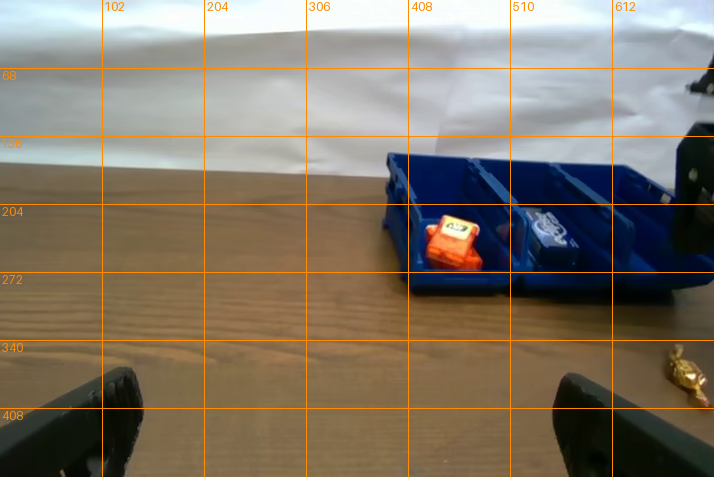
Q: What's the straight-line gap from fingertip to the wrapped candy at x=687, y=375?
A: Roughly 35.6cm.
